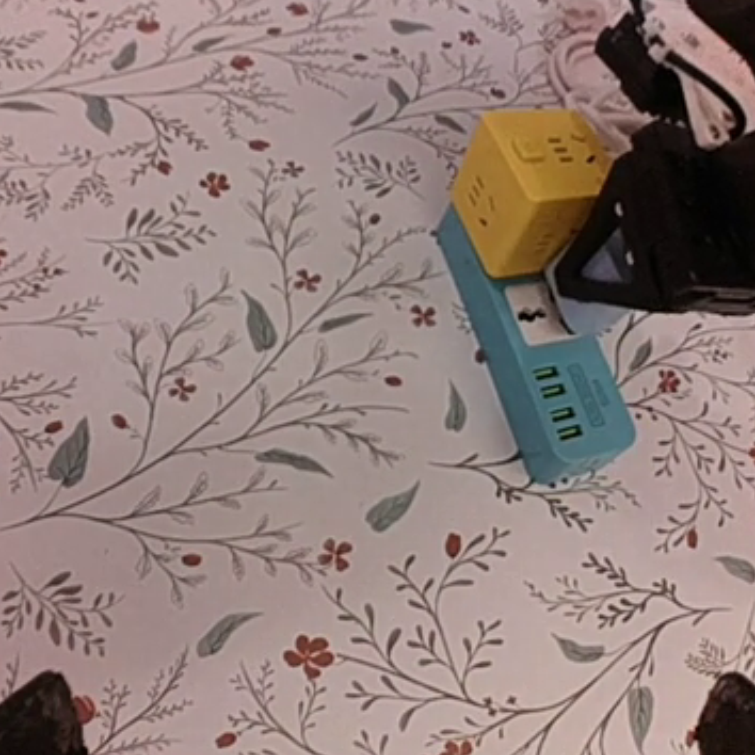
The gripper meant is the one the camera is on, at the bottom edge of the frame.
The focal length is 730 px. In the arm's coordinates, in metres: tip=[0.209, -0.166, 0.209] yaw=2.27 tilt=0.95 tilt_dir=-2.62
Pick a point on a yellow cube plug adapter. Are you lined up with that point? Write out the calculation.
Yellow cube plug adapter: at (527, 186)
Where the gripper would land if lowered straight down: (271, 715)
Error right in the picture ≈ 0.092 m
Error up in the picture ≈ 0.217 m
Picture right, in the arm's axes = (cos(yaw), sin(yaw)) = (cos(2.27), sin(2.27)) = (-0.644, 0.765)
Picture up, in the arm's axes = (-sin(yaw), cos(yaw)) = (-0.765, -0.644)
Move = error right * picture right + error up * picture up = 0.092 * (-0.644, 0.765) + 0.217 * (-0.765, -0.644) = (-0.225, -0.069) m
Goal = tip + move = (0.209, -0.166) + (-0.225, -0.069) = (-0.016, -0.235) m
Distance to move = sqrt((-0.225)^2 + (-0.069)^2) = 0.235 m
Lined up (within 0.02 m)? 0.235 >= 0.02, so no
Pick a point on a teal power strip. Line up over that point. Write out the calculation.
Teal power strip: at (559, 389)
Where the gripper would land if lowered straight down: (271, 715)
Error right in the picture ≈ 0.124 m
Error up in the picture ≈ 0.146 m
Picture right, in the arm's axes = (cos(yaw), sin(yaw)) = (cos(2.27), sin(2.27)) = (-0.644, 0.765)
Picture up, in the arm's axes = (-sin(yaw), cos(yaw)) = (-0.765, -0.644)
Move = error right * picture right + error up * picture up = 0.124 * (-0.644, 0.765) + 0.146 * (-0.765, -0.644) = (-0.192, 0.001) m
Goal = tip + move = (0.209, -0.166) + (-0.192, 0.001) = (0.017, -0.165) m
Distance to move = sqrt((-0.192)^2 + 0.001^2) = 0.192 m
Lined up before moving (within 0.02 m)? 0.192 >= 0.02, so no
